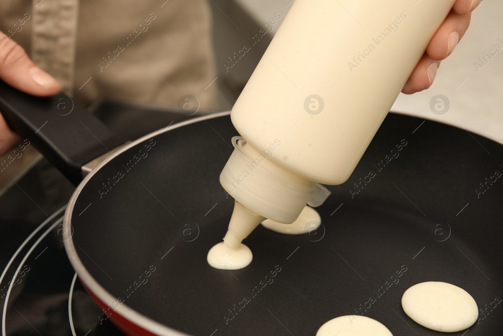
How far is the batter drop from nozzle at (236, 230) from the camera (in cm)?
56.3
